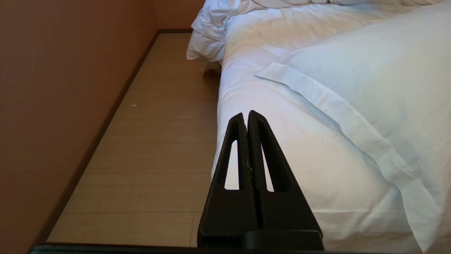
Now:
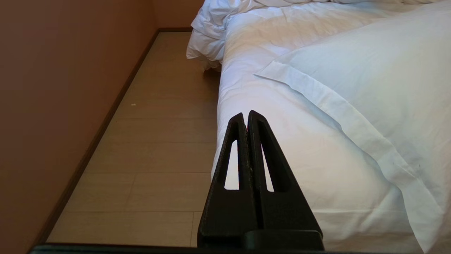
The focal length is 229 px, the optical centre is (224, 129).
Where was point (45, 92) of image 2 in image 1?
[46, 93]
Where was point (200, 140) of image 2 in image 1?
[200, 141]
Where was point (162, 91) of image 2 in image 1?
[162, 91]
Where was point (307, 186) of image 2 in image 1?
[306, 186]
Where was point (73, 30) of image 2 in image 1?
[74, 31]
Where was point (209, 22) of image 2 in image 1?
[209, 23]
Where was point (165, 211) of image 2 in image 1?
[164, 211]
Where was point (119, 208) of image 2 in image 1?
[119, 209]
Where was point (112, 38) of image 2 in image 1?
[112, 39]
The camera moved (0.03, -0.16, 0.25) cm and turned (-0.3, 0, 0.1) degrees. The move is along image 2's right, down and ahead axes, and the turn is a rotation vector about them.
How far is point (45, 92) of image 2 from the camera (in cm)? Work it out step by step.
Match in image 1: (46, 93)
Lens distortion: small
Without the rotation = (46, 93) rotated by (0.3, 0, -0.1) degrees = (46, 92)
Parallax in x = 46 - 45 = 1 px, too small to triangulate
Depth by eye ~ 95.3 cm
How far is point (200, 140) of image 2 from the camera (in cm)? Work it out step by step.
Match in image 1: (200, 141)
Lens distortion: small
Without the rotation = (200, 141) rotated by (0.3, 0, -0.1) degrees = (200, 140)
Parallax in x = 200 - 200 = 0 px, too small to triangulate
Depth by eye ~ 130.5 cm
